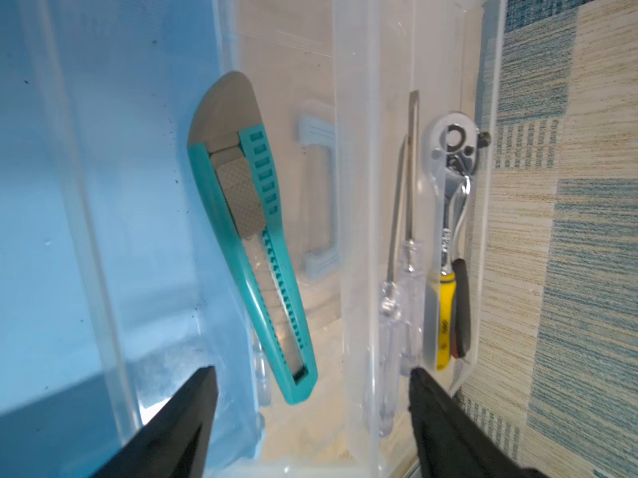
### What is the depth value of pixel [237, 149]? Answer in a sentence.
The range from the camera to pixel [237, 149] is 102 mm.

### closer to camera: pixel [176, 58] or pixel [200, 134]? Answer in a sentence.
When pixel [176, 58] and pixel [200, 134] are compared by distance to the camera, the closer is pixel [200, 134].

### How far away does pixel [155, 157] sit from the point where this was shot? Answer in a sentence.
The camera sees pixel [155, 157] at a depth of 158 mm.

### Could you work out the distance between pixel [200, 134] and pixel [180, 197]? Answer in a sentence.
distance from pixel [200, 134] to pixel [180, 197] is roughly 89 mm

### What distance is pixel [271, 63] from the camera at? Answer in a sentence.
The z-distance from the camera to pixel [271, 63] is 198 mm.

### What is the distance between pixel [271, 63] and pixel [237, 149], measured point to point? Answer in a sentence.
From pixel [271, 63] to pixel [237, 149] it is 133 mm.

